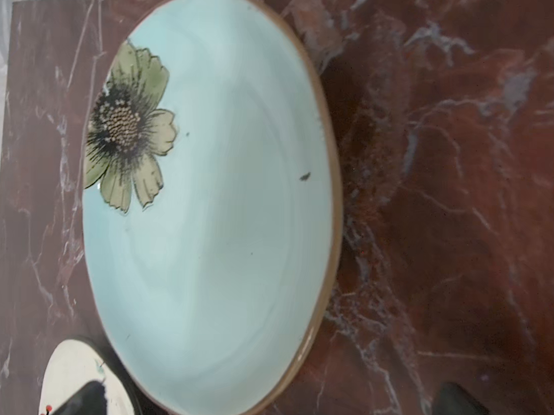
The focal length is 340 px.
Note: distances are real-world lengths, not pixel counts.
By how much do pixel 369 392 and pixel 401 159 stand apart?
8.3 cm

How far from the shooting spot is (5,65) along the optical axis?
1.496 ft

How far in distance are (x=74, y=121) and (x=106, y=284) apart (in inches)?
6.16

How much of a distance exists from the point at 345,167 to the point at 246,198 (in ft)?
0.16

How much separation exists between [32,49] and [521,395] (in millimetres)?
485

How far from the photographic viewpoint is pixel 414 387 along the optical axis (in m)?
0.12

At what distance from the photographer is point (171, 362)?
0.19m

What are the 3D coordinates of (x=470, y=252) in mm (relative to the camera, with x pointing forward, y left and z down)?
(110, -62, 13)

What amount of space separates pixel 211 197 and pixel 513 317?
0.13 metres

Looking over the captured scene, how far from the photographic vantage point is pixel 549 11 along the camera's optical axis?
9.8cm

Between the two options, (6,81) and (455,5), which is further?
(6,81)

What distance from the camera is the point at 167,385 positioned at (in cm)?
18.2

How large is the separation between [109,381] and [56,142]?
0.729 ft

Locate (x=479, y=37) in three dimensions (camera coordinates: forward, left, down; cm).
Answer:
(10.8, -6.4, -5.0)

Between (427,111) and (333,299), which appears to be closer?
(427,111)

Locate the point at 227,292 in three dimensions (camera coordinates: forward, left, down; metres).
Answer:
(0.167, 0.025, 0.039)

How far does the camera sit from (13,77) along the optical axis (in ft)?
1.35

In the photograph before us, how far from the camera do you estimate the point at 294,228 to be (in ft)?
0.45

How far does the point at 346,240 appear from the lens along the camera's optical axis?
0.14m

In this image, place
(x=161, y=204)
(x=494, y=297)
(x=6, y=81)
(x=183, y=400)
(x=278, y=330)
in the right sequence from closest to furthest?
(x=494, y=297) → (x=278, y=330) → (x=183, y=400) → (x=161, y=204) → (x=6, y=81)

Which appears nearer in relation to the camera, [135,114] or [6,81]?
[135,114]

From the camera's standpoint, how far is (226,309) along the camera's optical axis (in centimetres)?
16.7

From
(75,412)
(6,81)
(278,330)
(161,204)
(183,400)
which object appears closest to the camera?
(75,412)
